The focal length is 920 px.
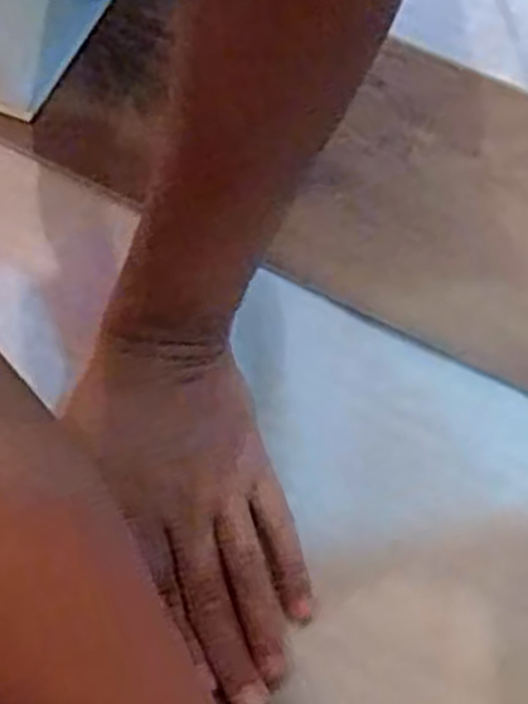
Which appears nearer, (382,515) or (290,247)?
(382,515)

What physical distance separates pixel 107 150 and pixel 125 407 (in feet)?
0.597

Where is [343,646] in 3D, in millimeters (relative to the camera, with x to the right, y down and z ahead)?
(38, 140, 442)

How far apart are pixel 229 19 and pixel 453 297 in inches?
8.92

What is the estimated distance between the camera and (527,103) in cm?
55.4

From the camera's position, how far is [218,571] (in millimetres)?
436

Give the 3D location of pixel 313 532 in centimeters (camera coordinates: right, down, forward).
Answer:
(2.5, 9.0, 46.3)

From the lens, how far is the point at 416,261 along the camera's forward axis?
1.718 feet

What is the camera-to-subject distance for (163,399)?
447 millimetres

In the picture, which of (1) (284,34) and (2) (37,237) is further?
(2) (37,237)

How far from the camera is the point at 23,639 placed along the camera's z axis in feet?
1.007

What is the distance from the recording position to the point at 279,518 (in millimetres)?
447

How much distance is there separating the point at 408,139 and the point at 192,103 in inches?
8.40

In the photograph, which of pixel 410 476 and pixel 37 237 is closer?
pixel 410 476

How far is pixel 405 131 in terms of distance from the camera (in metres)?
0.547

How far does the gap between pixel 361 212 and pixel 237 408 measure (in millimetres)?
146

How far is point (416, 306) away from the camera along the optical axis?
0.513m

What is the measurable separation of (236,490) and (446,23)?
1.089 ft

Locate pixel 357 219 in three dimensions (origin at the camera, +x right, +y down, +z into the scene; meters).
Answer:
(0.054, -0.076, 0.528)

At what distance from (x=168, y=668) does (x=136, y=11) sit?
418 mm

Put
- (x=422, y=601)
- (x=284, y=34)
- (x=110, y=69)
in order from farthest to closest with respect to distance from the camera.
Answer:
1. (x=110, y=69)
2. (x=422, y=601)
3. (x=284, y=34)

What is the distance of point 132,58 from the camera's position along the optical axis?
1.887ft

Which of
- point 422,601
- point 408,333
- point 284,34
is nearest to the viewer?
point 284,34
